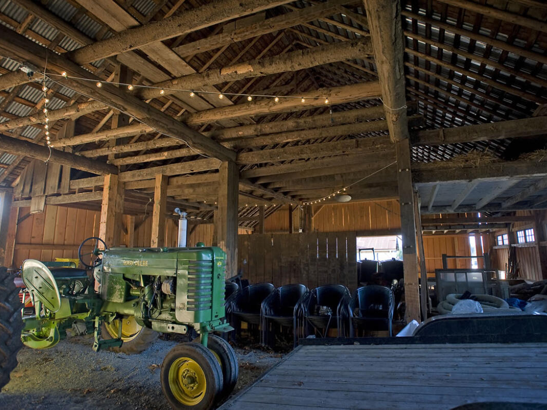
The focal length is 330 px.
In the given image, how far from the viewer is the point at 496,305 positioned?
199 inches

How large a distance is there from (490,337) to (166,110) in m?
6.63

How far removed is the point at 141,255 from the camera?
12.2 ft

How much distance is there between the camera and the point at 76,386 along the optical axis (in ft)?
12.4

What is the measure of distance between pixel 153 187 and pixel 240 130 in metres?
3.82

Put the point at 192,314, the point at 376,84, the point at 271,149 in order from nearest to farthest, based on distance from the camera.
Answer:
the point at 192,314 < the point at 376,84 < the point at 271,149

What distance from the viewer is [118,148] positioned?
6.78 m

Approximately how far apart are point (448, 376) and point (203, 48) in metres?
3.83

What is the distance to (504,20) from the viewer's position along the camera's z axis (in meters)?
3.24

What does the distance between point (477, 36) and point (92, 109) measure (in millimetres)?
5070

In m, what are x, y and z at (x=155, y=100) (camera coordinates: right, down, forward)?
(-2.28, -2.03, 6.61)

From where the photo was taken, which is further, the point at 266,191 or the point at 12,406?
the point at 266,191

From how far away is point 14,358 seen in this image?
3.30 metres

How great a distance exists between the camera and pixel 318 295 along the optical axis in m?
5.83

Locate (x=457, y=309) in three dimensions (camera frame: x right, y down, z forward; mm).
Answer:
(2463, 1400, 4339)

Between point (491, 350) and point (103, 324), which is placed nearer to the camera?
point (491, 350)

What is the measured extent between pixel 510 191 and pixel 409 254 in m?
3.86

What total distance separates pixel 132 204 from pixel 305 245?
258 inches

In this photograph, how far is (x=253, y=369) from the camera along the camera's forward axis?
424 centimetres

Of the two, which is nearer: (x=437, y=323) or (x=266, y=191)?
(x=437, y=323)

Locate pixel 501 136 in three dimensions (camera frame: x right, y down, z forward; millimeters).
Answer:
(3293, -993, 4641)

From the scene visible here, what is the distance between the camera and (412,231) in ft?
15.3

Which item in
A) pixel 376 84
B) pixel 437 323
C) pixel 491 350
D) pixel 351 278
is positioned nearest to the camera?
pixel 491 350
